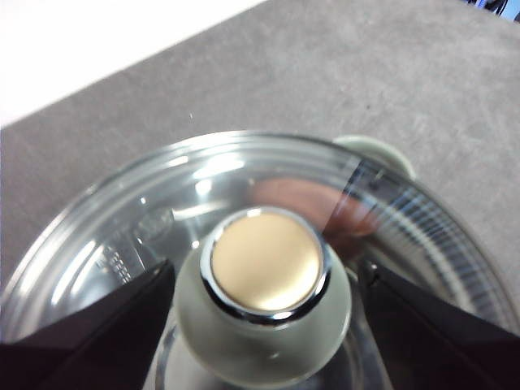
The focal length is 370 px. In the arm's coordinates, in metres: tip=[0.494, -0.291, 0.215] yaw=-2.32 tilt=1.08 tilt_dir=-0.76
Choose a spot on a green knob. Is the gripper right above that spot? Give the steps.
Green knob: pixel (264, 296)
Spot straight below the gripper: (265, 270)
Offset right in the image ≈ 0.000 m
Offset up in the image ≈ -0.010 m
Image right, in the arm's axes = (cos(yaw), sin(yaw)) = (cos(-2.32), sin(-2.32)) = (-0.681, -0.732)
Image up, in the arm's axes = (-sin(yaw), cos(yaw)) = (0.732, -0.681)
Move = offset right × image right + offset up × image up = 0.000 × (-0.681, -0.732) + (-0.010) × (0.732, -0.681) = (-0.007, 0.007) m
Goal = tip + move = (0.494, -0.291) + (-0.007, 0.007) = (0.487, -0.284) m
Distance to move = √((-0.007)² + 0.007²) = 0.010 m
Lined up (within 0.02 m)? 0.010 < 0.02, so yes
